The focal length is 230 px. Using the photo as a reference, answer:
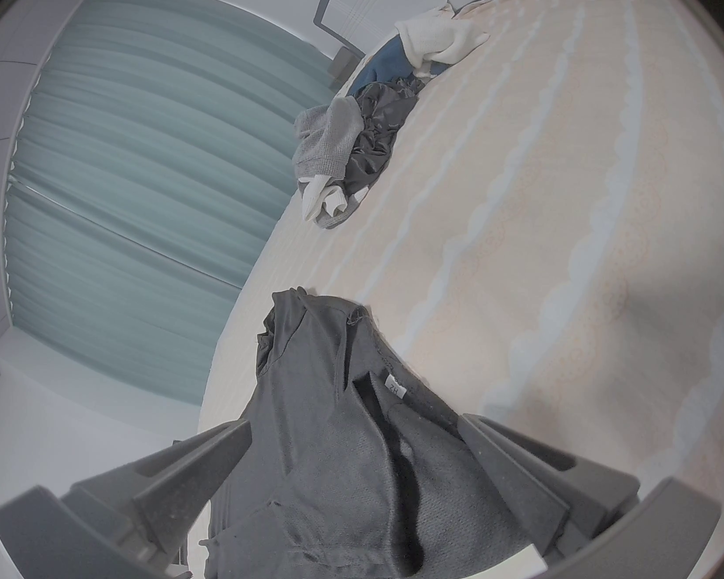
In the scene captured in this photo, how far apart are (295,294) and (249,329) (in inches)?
14.61

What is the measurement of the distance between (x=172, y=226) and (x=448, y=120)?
171.9cm

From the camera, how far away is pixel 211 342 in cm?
173.3

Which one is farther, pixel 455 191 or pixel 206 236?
pixel 206 236

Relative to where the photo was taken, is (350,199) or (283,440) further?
(350,199)

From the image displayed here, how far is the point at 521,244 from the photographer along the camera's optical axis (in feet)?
0.387

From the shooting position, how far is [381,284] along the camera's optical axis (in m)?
0.210

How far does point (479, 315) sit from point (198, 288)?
1886 millimetres

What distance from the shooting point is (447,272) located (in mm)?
155

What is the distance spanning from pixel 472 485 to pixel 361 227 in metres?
0.283

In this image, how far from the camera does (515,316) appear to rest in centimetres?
10.6

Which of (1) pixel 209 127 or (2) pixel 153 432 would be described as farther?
(2) pixel 153 432

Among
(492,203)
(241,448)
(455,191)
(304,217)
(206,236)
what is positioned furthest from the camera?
(206,236)

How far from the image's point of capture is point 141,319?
1394 mm

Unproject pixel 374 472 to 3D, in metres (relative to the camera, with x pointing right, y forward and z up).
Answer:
(0.009, 0.113, -0.111)

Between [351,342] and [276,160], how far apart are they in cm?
149.9

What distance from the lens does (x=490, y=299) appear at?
0.399ft

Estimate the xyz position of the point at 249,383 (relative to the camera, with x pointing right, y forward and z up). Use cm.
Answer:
(-23.1, 40.8, -19.0)

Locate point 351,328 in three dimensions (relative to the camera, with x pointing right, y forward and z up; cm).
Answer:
(-1.0, 20.9, -3.6)

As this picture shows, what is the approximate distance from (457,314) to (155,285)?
6.646ft

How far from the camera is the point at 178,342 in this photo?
1.613 metres

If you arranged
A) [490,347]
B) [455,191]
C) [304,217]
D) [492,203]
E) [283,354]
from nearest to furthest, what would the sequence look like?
[490,347] < [492,203] < [455,191] < [283,354] < [304,217]

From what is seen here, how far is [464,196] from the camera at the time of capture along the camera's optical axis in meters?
0.170
